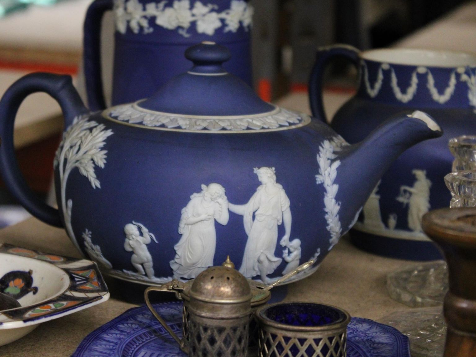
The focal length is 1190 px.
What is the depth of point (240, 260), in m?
0.623
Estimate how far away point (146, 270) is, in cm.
63.4
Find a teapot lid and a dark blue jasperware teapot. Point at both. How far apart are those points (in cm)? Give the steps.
Teapot lid: pixel (205, 100), depth ≈ 64.5 cm
Dark blue jasperware teapot: pixel (201, 177), depth ≈ 61.1 cm
Gap in the image plane ≈ 4.1 cm
Depth gap = 64.5 - 61.1 = 3.4 cm
Straight-line distance = sqrt(gap in the image plane^2 + depth gap^2) = sqrt(4.1^2 + 3.4^2) = 5.3 cm
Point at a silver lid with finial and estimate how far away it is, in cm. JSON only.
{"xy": [219, 293], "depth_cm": 54.5}
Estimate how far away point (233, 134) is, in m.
0.626
